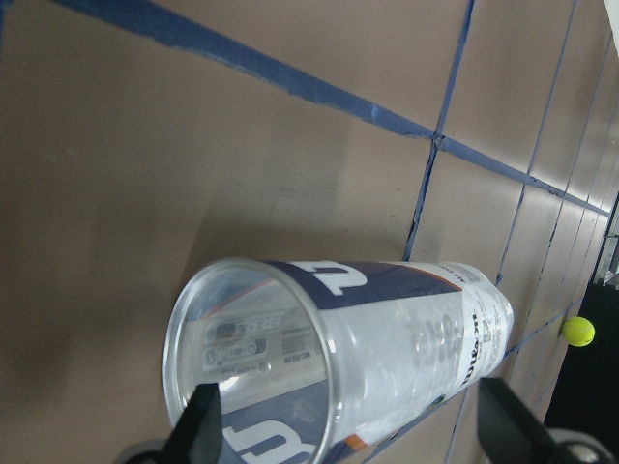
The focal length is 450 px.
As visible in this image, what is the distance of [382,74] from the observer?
22.2cm

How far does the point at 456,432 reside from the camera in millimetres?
533

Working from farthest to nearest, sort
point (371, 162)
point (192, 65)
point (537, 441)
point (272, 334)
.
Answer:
point (371, 162), point (272, 334), point (192, 65), point (537, 441)

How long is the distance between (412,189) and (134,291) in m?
0.185

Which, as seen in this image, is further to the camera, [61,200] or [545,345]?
[545,345]

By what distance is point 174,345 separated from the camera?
16.3 centimetres

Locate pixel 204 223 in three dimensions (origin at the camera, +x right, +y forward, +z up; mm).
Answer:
(-39, 161, 3)

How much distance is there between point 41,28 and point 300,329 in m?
0.157

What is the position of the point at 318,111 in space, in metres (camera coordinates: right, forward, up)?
(0.002, 0.193, 0.052)

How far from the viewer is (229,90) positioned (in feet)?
0.507

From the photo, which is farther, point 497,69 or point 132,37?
point 497,69

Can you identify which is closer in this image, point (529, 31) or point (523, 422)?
point (523, 422)

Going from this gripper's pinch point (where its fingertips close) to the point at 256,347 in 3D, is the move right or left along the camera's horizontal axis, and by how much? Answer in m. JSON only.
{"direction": "left", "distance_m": 0.037}

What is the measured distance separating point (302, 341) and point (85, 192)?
126 millimetres

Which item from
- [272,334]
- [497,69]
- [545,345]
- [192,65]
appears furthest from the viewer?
[545,345]

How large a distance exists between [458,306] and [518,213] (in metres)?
0.330

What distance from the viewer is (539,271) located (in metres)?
0.657

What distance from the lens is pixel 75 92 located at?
117 millimetres

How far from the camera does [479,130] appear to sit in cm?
33.8

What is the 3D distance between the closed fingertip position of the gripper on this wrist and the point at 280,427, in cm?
4.2

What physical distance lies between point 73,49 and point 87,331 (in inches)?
3.20

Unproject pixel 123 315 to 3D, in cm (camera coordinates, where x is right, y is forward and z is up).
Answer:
(-6.2, 14.6, -2.8)

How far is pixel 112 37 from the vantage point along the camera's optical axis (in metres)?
0.121

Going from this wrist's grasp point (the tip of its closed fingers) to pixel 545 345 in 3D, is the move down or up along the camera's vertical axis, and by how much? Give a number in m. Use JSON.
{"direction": "down", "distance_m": 0.180}

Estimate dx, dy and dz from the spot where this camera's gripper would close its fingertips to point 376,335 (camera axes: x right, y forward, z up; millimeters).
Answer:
(9, -12, 24)

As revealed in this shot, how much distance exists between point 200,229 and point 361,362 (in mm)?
73

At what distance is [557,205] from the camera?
25.15 inches
